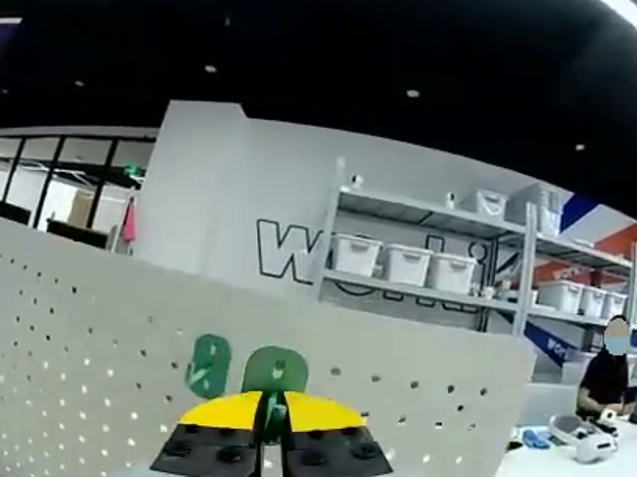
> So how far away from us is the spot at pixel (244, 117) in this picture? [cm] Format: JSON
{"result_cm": 287.6}
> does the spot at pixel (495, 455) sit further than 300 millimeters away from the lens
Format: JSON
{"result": false}
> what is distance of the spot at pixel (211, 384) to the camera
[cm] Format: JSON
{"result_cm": 19.1}
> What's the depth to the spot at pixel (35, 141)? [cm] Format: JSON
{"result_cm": 359.7}
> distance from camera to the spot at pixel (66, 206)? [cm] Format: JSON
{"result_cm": 338.4}
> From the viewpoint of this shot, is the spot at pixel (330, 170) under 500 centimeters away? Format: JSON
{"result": true}
